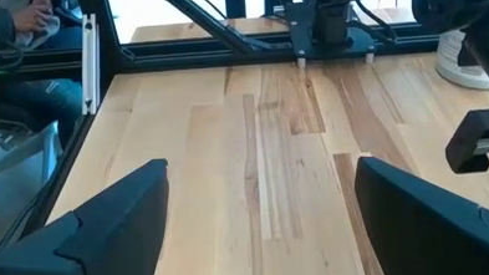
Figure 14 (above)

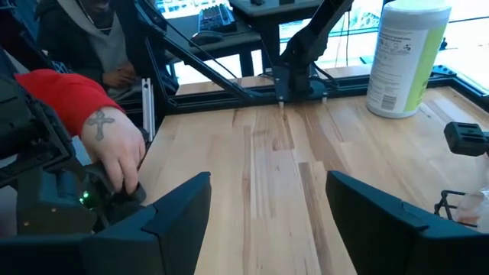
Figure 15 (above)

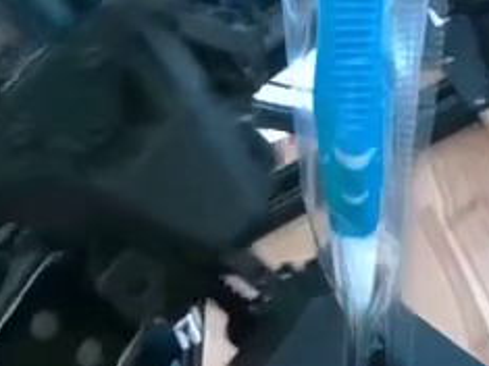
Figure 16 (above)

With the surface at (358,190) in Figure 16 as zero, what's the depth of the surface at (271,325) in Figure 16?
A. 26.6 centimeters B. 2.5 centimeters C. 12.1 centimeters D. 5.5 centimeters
C

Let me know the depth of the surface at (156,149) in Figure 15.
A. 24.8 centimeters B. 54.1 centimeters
B

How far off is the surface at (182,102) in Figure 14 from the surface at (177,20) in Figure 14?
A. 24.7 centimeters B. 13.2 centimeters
A

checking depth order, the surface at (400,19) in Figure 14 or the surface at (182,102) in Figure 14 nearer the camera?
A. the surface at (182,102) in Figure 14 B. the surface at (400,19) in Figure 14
A

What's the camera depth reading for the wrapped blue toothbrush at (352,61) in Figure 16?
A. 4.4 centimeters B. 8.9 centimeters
B

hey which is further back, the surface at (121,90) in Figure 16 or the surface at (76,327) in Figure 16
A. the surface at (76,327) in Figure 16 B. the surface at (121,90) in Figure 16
A

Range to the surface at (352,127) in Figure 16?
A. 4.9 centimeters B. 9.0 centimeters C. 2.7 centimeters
B

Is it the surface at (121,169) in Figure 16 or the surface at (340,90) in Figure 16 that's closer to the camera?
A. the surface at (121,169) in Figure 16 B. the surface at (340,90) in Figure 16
B

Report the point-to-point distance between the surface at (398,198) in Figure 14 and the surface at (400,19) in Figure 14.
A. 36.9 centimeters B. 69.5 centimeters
B

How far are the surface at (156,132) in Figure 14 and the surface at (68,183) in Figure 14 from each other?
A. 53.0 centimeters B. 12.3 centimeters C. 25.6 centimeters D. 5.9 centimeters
B

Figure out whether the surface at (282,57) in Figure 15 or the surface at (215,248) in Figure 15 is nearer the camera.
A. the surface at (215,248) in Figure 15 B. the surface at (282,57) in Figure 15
A

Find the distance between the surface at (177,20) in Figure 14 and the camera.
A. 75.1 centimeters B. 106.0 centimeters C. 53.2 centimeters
A

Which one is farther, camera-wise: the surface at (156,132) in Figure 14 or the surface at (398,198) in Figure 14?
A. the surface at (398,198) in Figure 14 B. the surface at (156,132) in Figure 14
B

